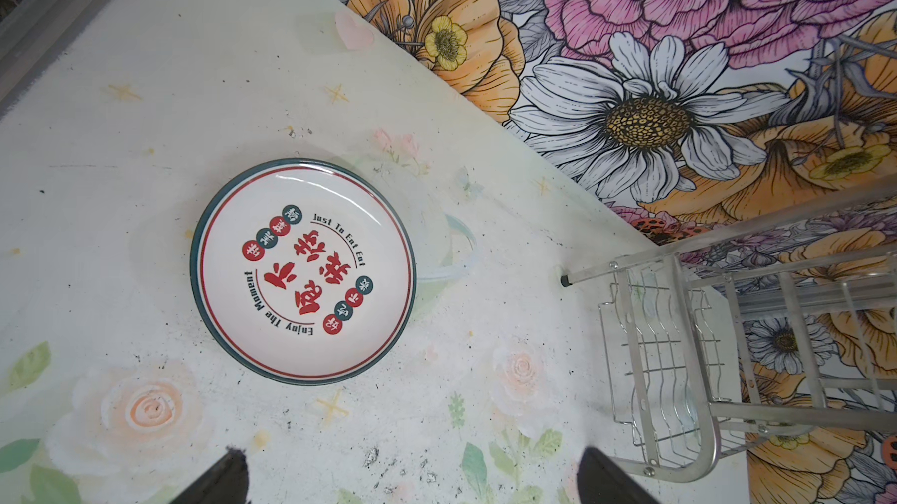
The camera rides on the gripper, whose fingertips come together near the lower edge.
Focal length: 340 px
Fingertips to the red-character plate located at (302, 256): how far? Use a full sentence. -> The gap from the gripper tips to the red-character plate located at (302, 256) is around 10.5 inches.
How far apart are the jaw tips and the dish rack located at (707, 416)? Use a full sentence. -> The gap between the jaw tips and the dish rack located at (707, 416) is about 15.2 inches.
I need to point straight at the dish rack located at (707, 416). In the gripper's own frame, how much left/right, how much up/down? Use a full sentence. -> The gripper should go 11.6 inches to the right and 6.9 inches down.
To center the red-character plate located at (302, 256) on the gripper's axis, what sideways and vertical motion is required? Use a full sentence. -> The gripper should go 4.1 inches to the left and 1.6 inches down.
